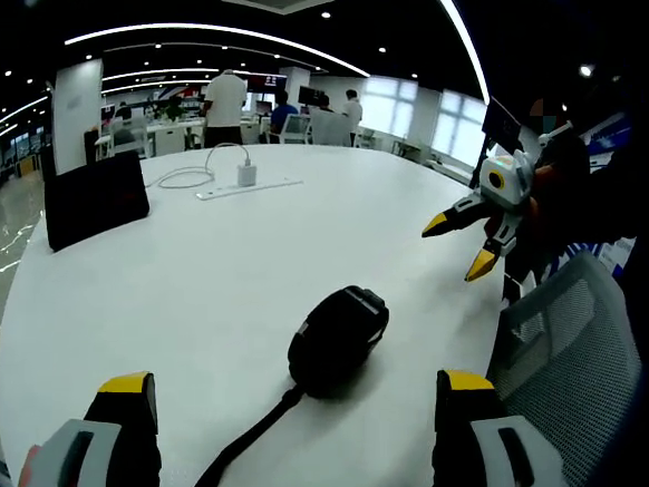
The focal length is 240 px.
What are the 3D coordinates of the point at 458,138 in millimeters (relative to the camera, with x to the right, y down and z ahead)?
(3142, -2475, 4504)

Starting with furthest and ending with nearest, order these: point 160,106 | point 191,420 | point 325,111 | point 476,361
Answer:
point 160,106 → point 325,111 → point 476,361 → point 191,420

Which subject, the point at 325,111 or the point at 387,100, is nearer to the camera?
the point at 325,111

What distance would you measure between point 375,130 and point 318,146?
5156mm

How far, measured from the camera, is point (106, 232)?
298 millimetres

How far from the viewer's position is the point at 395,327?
26.4cm

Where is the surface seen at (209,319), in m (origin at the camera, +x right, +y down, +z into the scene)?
(-0.121, 0.079, 0.220)

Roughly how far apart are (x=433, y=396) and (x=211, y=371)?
21.8cm

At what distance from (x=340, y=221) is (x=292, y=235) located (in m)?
0.13

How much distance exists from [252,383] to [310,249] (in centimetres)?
23.2

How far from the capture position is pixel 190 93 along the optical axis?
4662 mm

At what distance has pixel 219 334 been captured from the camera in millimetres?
208

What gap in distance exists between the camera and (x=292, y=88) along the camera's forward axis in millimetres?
5731

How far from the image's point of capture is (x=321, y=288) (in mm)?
299

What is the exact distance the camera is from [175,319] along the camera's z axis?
20.7 centimetres

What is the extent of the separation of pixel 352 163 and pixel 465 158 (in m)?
4.91

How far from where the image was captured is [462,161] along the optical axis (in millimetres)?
4583

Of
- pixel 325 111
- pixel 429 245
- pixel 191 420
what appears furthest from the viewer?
pixel 325 111

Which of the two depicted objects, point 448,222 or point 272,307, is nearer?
point 272,307

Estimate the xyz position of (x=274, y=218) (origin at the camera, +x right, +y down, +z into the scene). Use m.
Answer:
(-0.093, -0.047, 0.440)

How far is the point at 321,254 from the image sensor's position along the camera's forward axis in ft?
1.20

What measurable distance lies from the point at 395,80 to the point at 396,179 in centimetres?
592.2

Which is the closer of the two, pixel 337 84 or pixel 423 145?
pixel 423 145
